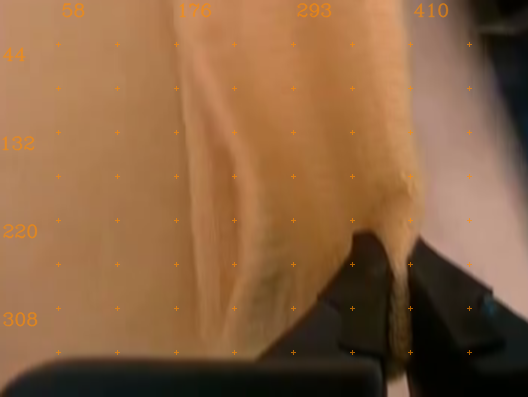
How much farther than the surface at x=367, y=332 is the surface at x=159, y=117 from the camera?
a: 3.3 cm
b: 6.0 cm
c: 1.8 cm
b: 6.0 cm

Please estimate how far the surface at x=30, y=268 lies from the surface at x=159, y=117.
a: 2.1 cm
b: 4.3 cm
b: 4.3 cm

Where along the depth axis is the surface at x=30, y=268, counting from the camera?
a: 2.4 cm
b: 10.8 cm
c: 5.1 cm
b: 10.8 cm

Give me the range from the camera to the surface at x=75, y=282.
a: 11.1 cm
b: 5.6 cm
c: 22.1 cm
a: 11.1 cm

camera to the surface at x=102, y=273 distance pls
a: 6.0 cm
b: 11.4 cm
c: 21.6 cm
b: 11.4 cm

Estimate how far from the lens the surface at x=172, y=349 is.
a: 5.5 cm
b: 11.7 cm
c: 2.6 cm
b: 11.7 cm

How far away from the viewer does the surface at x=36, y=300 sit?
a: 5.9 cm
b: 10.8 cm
b: 10.8 cm

